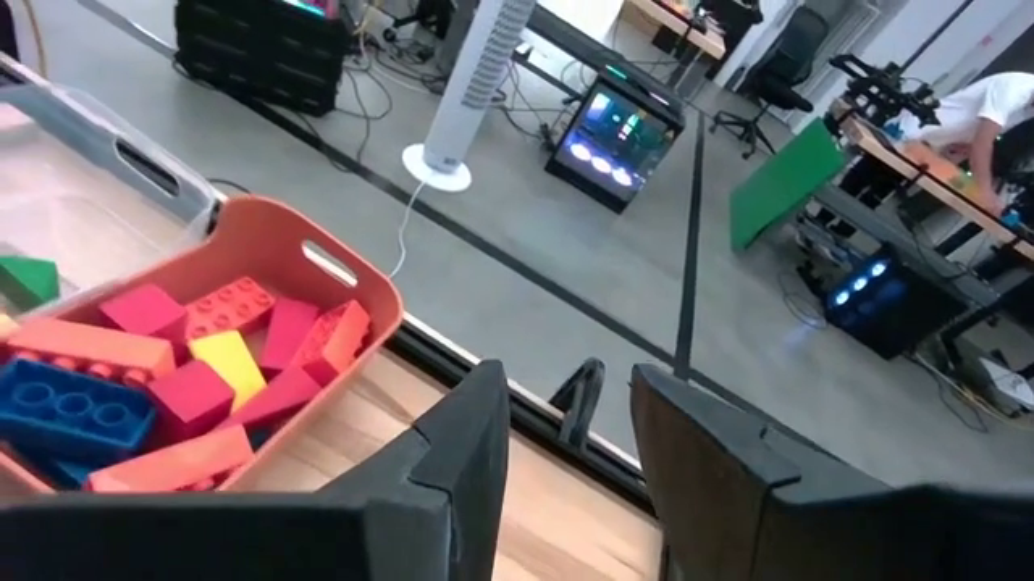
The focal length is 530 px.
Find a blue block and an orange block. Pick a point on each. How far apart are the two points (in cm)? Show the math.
Blue block: at (73, 417), depth: about 24.5 cm
Orange block: at (123, 357), depth: about 26.6 cm
Offset across the image: about 2.7 cm
Depth offset = 26.6 - 24.5 = 2.1 cm
Straight-line distance = sqrt(offset across the image^2 + depth offset^2) = sqrt(2.7^2 + 2.1^2) = 3.4 cm
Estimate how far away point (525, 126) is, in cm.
318.7
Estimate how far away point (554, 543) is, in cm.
37.9
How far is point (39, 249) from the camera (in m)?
0.349
